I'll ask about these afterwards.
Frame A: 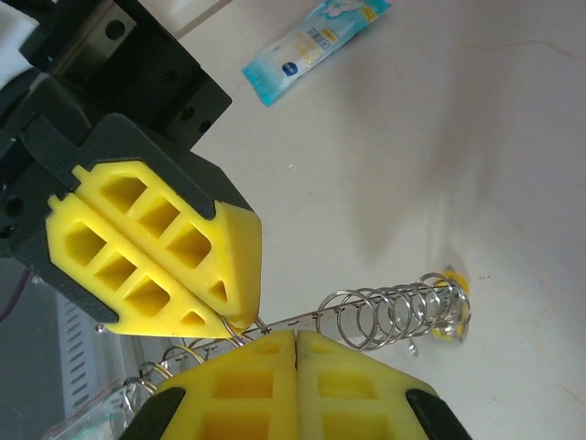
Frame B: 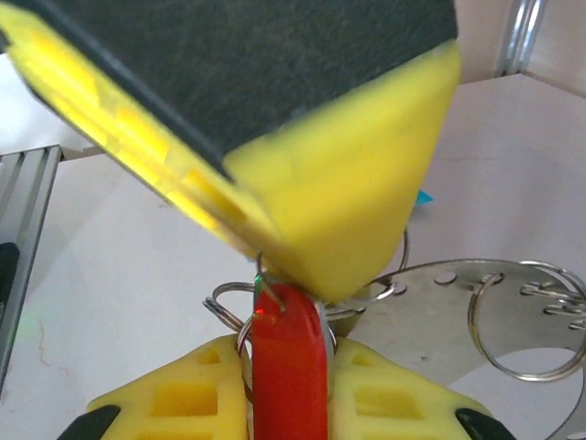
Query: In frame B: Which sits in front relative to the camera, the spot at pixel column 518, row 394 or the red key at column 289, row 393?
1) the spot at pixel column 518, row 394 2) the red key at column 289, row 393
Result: 2) the red key at column 289, row 393
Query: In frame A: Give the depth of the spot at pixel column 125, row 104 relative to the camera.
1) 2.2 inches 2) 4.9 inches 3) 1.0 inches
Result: 2) 4.9 inches
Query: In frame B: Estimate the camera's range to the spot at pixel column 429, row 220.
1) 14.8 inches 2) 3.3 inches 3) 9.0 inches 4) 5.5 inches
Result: 1) 14.8 inches
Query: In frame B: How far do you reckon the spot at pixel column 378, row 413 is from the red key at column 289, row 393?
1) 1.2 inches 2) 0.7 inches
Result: 2) 0.7 inches
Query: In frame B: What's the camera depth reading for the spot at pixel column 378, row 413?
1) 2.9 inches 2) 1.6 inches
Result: 1) 2.9 inches
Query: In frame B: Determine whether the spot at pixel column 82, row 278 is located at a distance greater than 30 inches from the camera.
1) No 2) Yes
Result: 1) No
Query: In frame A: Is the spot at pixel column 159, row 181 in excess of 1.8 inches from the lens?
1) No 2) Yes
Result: 2) Yes
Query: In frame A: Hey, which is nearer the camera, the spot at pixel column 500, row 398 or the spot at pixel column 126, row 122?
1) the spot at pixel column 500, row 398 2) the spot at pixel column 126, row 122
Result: 2) the spot at pixel column 126, row 122
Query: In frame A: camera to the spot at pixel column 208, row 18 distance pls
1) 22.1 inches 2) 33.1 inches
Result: 1) 22.1 inches
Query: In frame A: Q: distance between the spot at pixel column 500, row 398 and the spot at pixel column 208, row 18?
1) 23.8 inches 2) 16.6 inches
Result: 1) 23.8 inches
